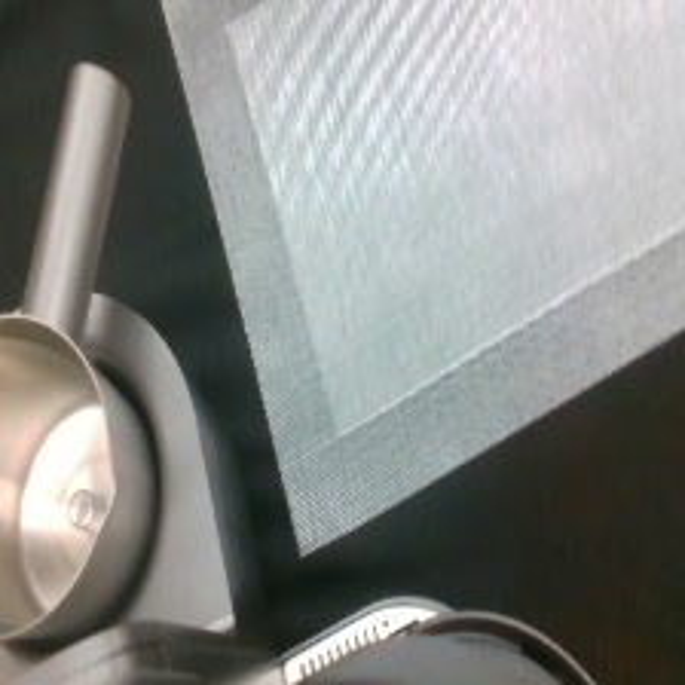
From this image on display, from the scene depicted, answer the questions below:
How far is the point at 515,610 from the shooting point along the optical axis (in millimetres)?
468

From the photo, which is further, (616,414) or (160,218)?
(160,218)

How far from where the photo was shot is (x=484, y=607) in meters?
0.470

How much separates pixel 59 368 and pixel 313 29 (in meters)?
0.278

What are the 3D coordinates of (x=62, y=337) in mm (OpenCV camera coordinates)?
(-123, -2, 319)

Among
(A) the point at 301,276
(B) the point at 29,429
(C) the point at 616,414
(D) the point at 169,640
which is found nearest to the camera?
(D) the point at 169,640

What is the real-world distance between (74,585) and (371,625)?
0.641 ft

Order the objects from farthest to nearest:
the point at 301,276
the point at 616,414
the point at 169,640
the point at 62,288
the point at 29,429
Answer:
the point at 301,276 → the point at 616,414 → the point at 29,429 → the point at 62,288 → the point at 169,640

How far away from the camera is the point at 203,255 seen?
20.83 inches

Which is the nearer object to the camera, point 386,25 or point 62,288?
point 62,288

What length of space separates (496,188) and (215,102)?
0.681 ft

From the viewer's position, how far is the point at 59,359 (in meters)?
0.347

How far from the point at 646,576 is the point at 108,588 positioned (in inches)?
12.52

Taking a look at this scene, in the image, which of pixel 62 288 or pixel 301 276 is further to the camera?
pixel 301 276

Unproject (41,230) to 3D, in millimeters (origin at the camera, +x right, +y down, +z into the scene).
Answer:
(-139, -33, 337)

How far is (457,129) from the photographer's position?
20.94 inches

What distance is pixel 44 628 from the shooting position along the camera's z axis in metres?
0.318

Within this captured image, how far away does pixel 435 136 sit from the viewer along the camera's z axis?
53.2 cm

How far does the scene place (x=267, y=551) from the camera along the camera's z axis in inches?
19.00

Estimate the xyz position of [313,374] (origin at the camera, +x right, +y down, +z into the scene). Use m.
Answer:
(-0.027, 0.014, 0.507)

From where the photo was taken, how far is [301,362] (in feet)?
1.671

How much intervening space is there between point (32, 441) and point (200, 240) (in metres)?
0.164

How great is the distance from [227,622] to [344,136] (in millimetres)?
272
